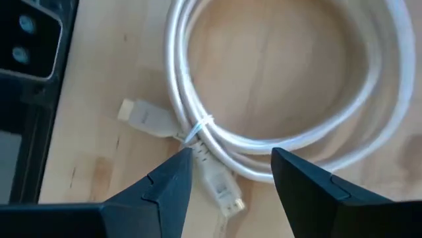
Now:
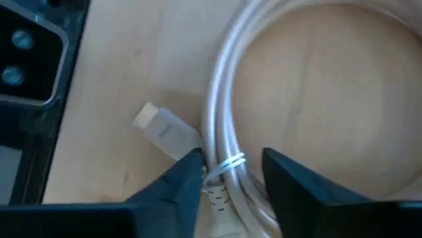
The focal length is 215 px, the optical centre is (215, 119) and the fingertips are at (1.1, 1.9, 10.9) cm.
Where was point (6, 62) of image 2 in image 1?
[14, 43]
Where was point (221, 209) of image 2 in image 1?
[204, 159]
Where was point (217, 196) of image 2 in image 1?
[198, 151]
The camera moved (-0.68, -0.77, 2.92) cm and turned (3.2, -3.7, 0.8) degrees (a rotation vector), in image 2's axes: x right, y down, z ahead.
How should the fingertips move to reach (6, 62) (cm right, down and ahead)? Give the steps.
In image 1: (14, 43)
Lens distortion: small
Without the rotation = (14, 43) rotated by (-3.2, 3.7, -0.8) degrees = (41, 62)
Parallax in x = 41 - 6 = 35 px
Pixels from centre = 41 - 215 = -174 px
Depth = (focal length · move right - pixels from centre · move ahead) / parallax = (215 · (-0.68) - (-174) · 2.92) / 35 = (-146.2 - (-508.08)) / 35 = 361.88 / 35 = 10.3 cm
Right of the camera ≈ -10.2 cm
Down from the camera ≈ -2.8 cm
From the fingertips = (right, down, depth) - fingertips = (-10.2, -2.8, 10.3) - (1.1, 1.9, 10.9) = (-11.3, -4.7, -0.6) cm
Between the fingers? no
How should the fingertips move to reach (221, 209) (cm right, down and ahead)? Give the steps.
In image 1: (204, 159)
Lens distortion: small
Without the rotation = (204, 159) rotated by (-3.2, 3.7, -0.8) degrees = (218, 172)
Parallax in y = 172 - 209 = -37 px
Pixels from centre = 172 - 119 = 53 px
Depth = (focal length · move down - pixels from centre · move ahead) / parallax = (215 · (-0.77) - 53 · 2.92) / (-37) = (-165.55 - 154.76) / (-37) = -320.31 / (-37) = 8.7 cm
Right of the camera = (x - centre x) · depth / focal length = (221 - 215) · 8.7 / 215 = 0.2 cm
Down from the camera = (y - centre y) · depth / focal length = (209 - 119) · 8.7 / 215 = 3.6 cm
From the fingertips = (right, down, depth) - fingertips = (0.2, 3.6, 8.7) - (1.1, 1.9, 10.9) = (-0.9, 1.7, -2.2) cm
Between the fingers? maybe
